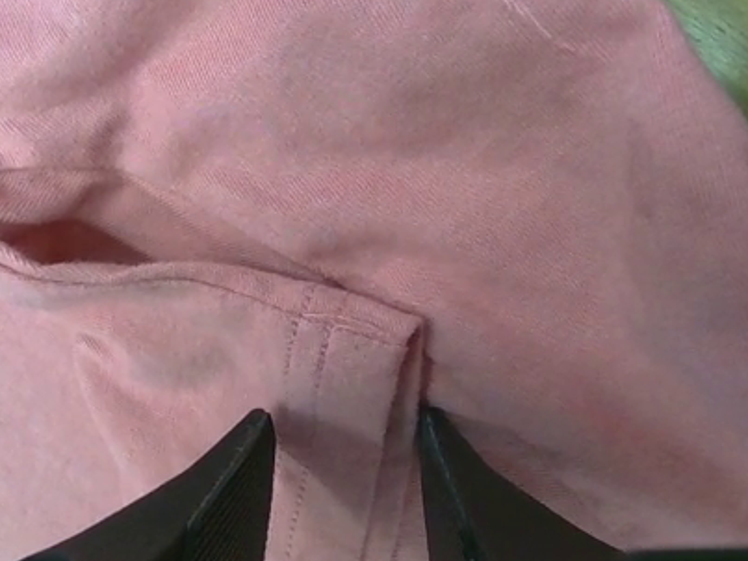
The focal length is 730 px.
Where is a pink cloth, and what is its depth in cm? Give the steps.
Pixel: (333, 153)
Endpoints: (85, 394), (670, 18)
Span in the image = √((670 - 85)² + (394 - 18)²) = 695 px
Physical span ≈ 13.4 cm
Distance from the camera = focal length × physical span / span in the image = 730 × 13.4 / 695 = 14.1 cm
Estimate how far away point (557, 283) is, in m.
0.131
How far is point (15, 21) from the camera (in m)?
0.134
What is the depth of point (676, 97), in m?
0.110
